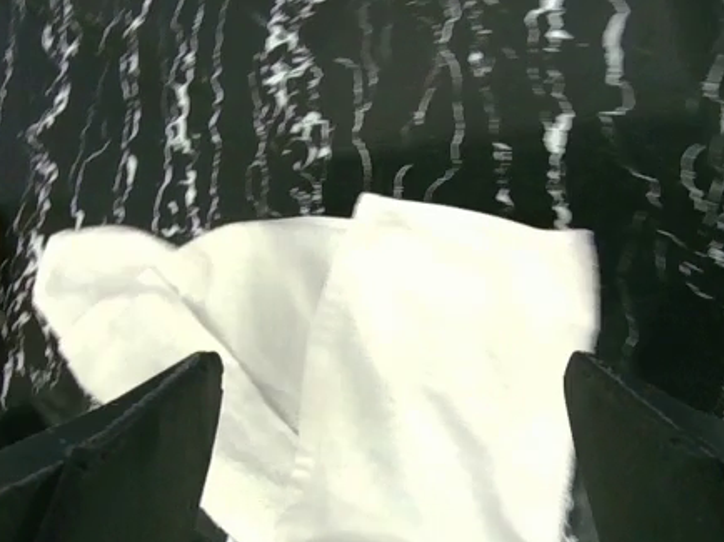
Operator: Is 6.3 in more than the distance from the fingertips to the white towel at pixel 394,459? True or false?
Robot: False.
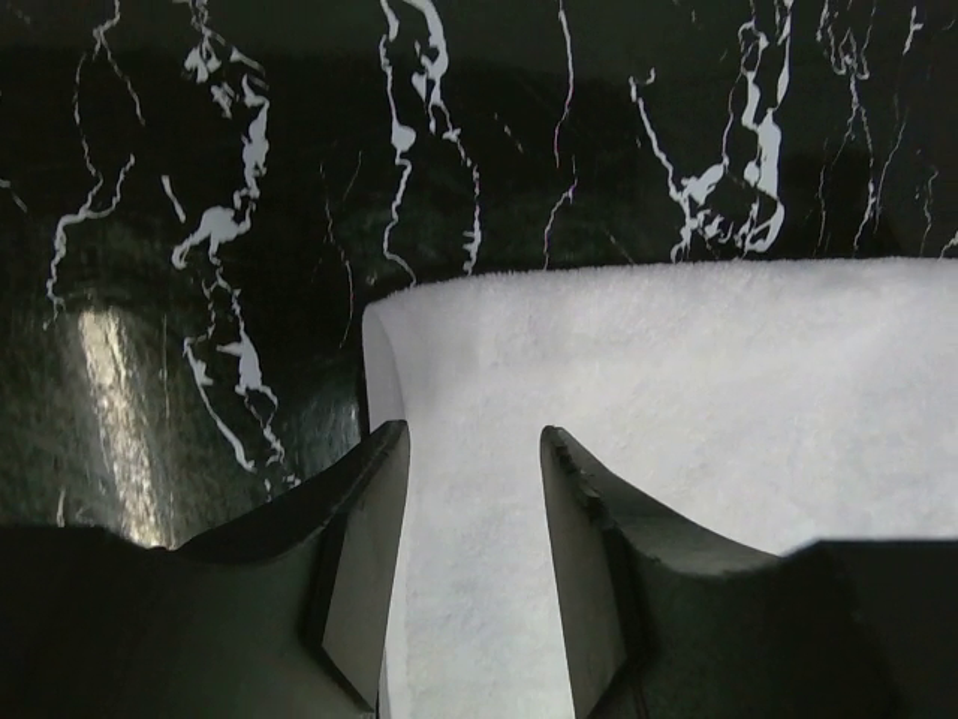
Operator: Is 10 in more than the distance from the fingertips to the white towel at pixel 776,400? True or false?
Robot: True.
